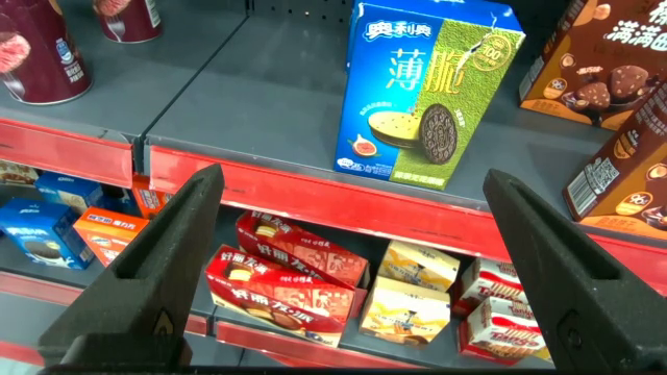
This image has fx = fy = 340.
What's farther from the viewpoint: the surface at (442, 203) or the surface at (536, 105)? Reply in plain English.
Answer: The surface at (536, 105) is farther.
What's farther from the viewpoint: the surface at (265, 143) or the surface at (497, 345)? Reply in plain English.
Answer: The surface at (497, 345) is farther.
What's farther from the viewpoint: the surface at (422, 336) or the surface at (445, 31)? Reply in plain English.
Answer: The surface at (422, 336) is farther.
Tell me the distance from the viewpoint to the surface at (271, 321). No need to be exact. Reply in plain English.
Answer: Somewhere near 548 mm.
